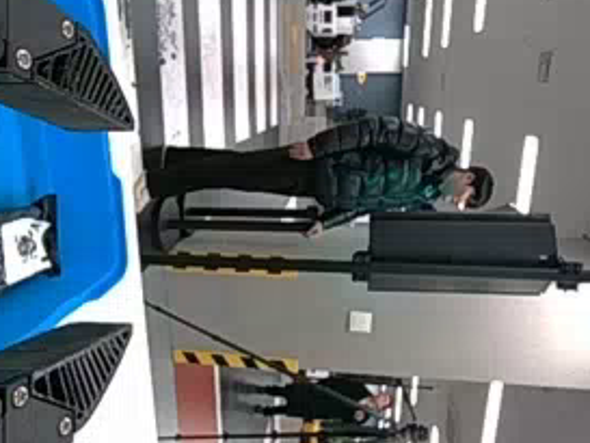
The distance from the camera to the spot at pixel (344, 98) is 757.8 centimeters.
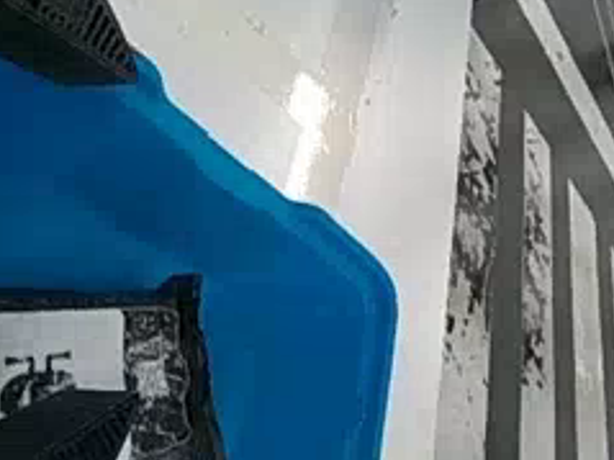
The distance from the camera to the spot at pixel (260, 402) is 28.2 centimeters.
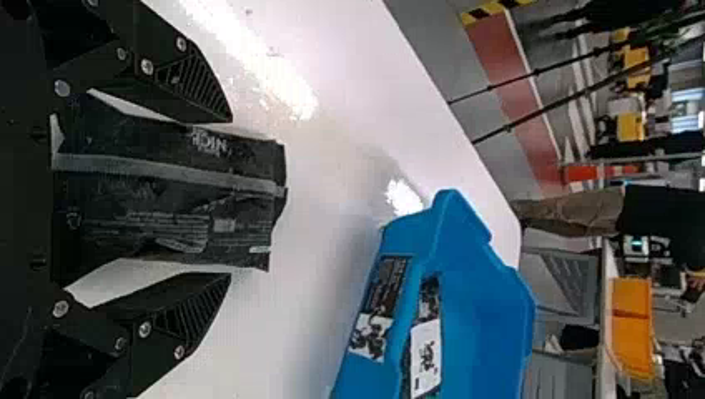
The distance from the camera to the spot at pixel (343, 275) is 32.3 centimeters.
